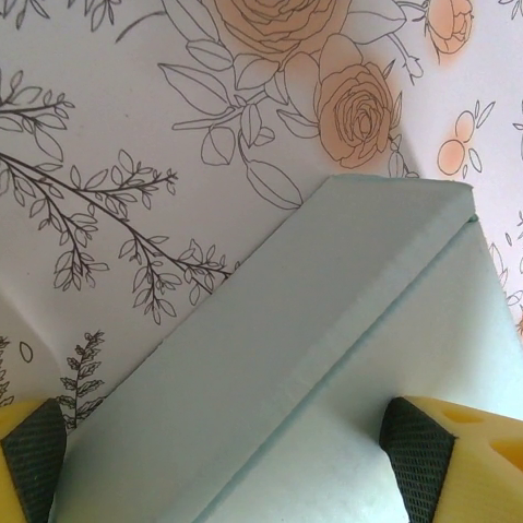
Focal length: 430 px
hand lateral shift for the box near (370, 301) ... Right 0.027 meters
